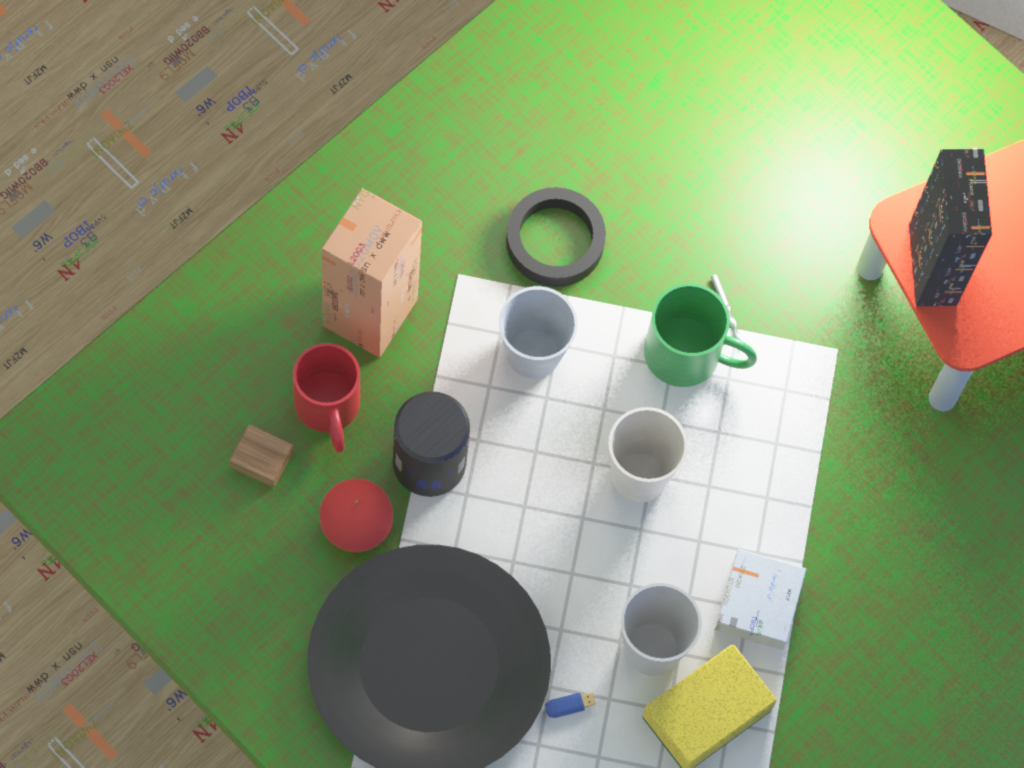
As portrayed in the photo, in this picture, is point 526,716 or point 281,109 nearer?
point 526,716

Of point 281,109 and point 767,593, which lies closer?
point 767,593

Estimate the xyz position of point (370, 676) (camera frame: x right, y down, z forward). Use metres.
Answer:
(-0.138, 0.285, 2.922)

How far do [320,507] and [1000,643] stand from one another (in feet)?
2.26

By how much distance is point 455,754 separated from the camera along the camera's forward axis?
2.89 meters

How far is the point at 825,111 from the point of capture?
125.01 inches

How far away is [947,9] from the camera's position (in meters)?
3.23

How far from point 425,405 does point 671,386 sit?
11.17 inches

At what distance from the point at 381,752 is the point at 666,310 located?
539 millimetres

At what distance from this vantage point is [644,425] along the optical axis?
9.730ft

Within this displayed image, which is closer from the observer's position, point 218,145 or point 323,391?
point 323,391

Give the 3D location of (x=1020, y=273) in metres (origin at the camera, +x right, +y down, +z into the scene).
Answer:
(0.505, -0.110, 2.975)

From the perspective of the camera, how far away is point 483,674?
2.93 meters

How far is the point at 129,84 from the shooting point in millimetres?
3916

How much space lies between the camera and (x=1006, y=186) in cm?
300.9

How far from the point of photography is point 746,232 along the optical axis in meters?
3.12

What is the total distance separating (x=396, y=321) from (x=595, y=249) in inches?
8.72

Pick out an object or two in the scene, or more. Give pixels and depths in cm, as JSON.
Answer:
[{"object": "sponge", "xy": [709, 708], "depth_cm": 289.4}, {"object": "plate", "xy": [429, 659], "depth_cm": 293.1}]
